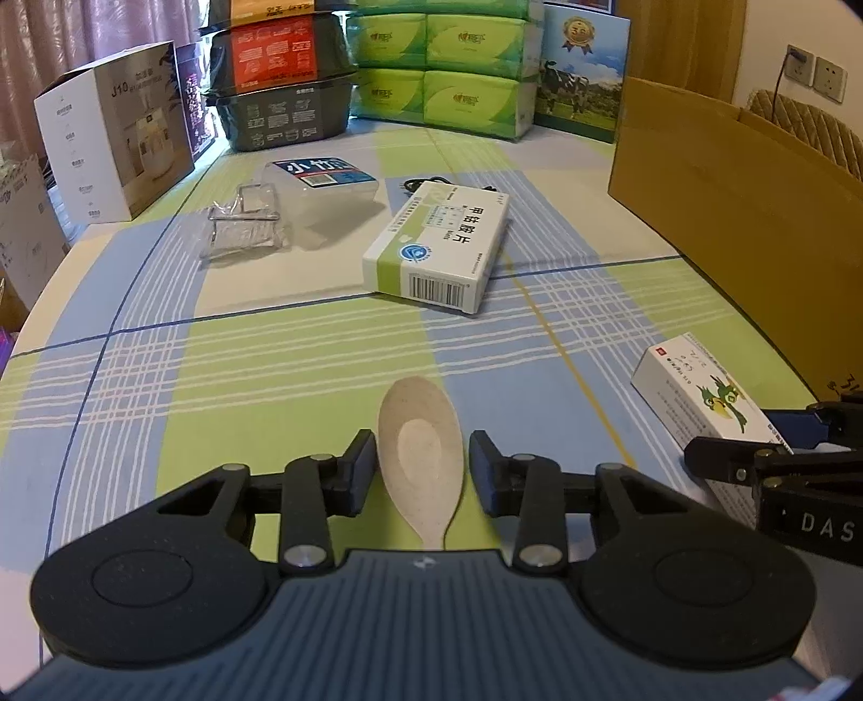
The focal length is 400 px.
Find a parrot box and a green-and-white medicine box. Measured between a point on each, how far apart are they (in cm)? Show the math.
Parrot box: at (678, 378), depth ≈ 16.2 cm
Green-and-white medicine box: at (436, 254), depth ≈ 23.3 cm
Difference in the image plane ≈ 13.2 cm
Depth difference = 23.3 - 16.2 = 7.1 cm
Total distance = √(difference in the image plane² + depth difference²) = √(13.2² + 7.1²) = 15.0 cm
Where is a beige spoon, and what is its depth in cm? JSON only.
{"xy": [420, 453], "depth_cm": 15.3}
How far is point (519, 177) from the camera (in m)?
0.383
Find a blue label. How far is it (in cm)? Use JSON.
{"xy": [316, 171], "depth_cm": 27.0}
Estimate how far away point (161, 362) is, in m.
0.204
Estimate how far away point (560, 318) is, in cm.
23.3
